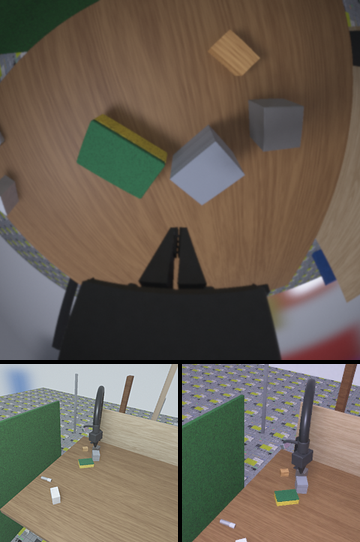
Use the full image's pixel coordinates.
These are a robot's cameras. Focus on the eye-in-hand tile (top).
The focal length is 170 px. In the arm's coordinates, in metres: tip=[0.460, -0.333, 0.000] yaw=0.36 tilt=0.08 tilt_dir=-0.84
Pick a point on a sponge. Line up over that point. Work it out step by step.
Sponge: pixel (121, 156)
Where the gripper would land: (180, 180)
Gap right in the image ≈ -0.069 m
Gap up in the image ≈ 0.019 m
Image right, in the arm's axes = (cos(yaw), sin(yaw)) = (cos(0.36), sin(0.36)) = (0.936, 0.352)
Image up, in the arm's axes = (-sin(yaw), cos(yaw)) = (-0.352, 0.936)
Move = gap right × image right + gap up × image up = -0.069 × (0.936, 0.352) + 0.019 × (-0.352, 0.936) = (-0.071, -0.007) m
Goal = tip + move = (0.460, -0.333) + (-0.071, -0.007) = (0.389, -0.340) m
Distance to move = √((-0.071)² + (-0.007)²) = 0.071 m
Lined up before the move (within 0.02 m)? 0.071 ≥ 0.02, so no
